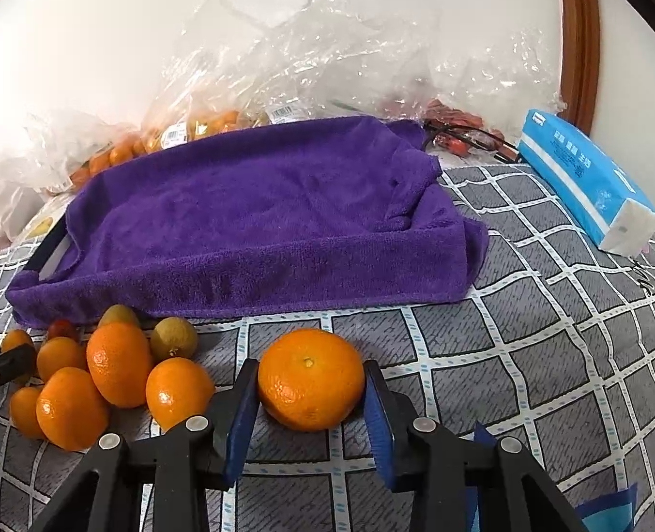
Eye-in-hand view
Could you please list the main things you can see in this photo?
Oranges, other small fruits, purple towel, plastic bags, blue packet, glasses, gripper
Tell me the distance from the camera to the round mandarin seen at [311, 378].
around 9.6 centimetres
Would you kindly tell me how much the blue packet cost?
Sorry, I can't tell its price from a photo.
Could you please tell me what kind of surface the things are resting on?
A grey and white checked cloth
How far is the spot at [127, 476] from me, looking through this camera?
around 4.8 centimetres
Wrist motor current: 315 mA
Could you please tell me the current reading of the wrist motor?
315 mA
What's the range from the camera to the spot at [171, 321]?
around 13.0 centimetres
